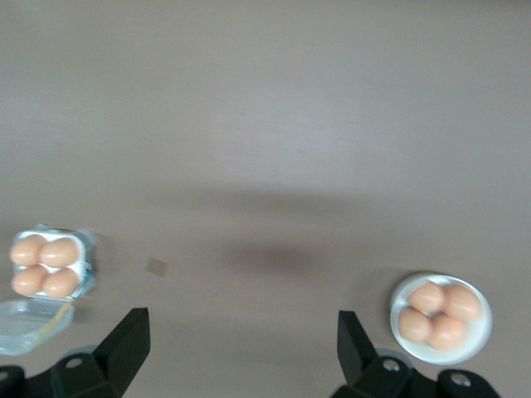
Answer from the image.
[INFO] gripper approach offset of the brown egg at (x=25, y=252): 277 millimeters
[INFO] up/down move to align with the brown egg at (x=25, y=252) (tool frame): down 45 millimeters
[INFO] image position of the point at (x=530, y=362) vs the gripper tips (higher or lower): lower
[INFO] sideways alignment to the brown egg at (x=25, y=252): left 323 millimeters
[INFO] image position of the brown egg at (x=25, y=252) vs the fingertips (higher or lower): higher
